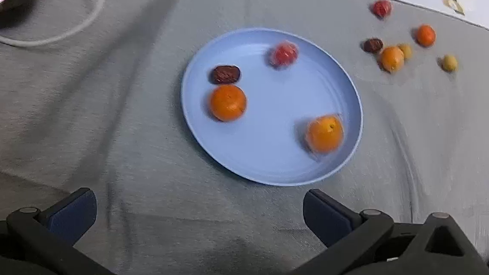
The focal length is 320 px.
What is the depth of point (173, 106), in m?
0.335
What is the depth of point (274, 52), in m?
0.368
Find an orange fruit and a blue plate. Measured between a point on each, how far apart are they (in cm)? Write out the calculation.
Orange fruit: pixel (228, 100), depth ≈ 31.6 cm
Blue plate: pixel (261, 146), depth ≈ 32.0 cm
Difference across the image ≈ 5.8 cm
Depth difference = 32.0 - 31.6 = 0.4 cm
Straight-line distance = √(difference across the image² + depth difference²) = √(5.8² + 0.4²) = 5.8 cm
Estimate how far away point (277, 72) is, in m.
0.369
